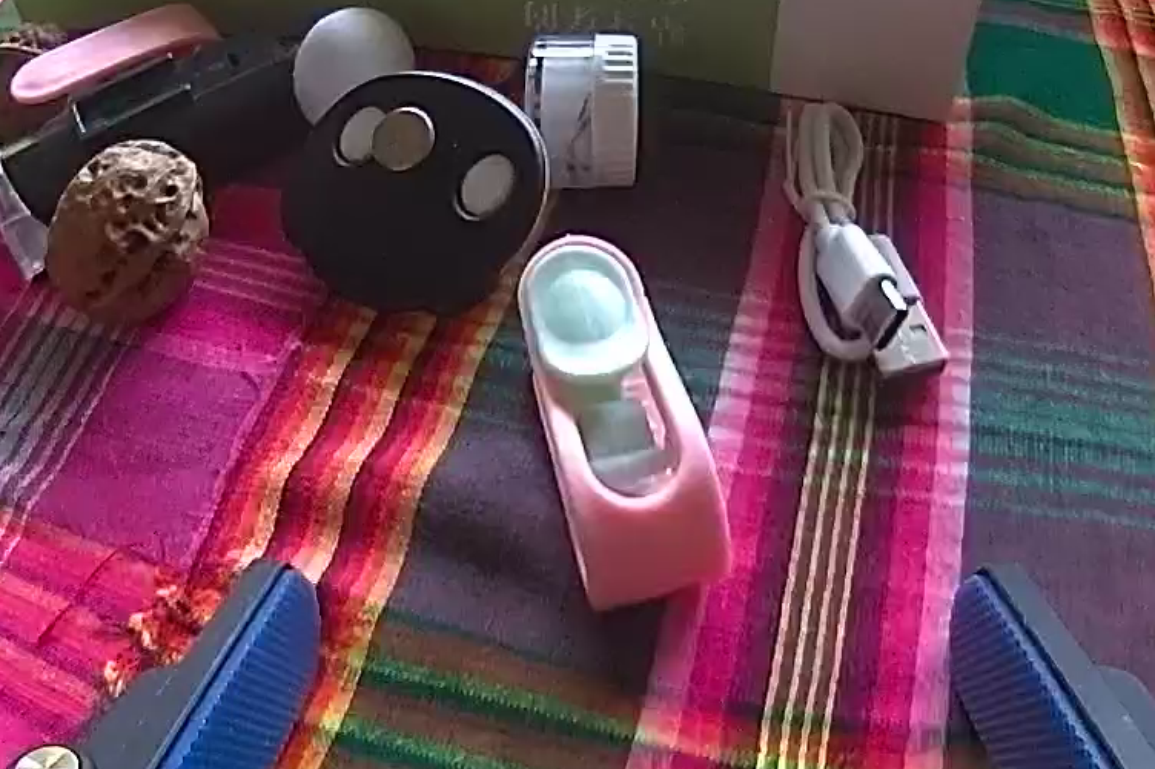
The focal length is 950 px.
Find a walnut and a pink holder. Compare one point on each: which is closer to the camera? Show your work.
Walnut: pixel (125, 241), depth: about 13.8 cm
Pink holder: pixel (636, 476), depth: about 11.2 cm
Compare the depths: 11.2 < 13.8
Answer: pink holder
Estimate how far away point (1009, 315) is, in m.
0.153
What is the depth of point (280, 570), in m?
0.106
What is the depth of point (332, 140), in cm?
15.7
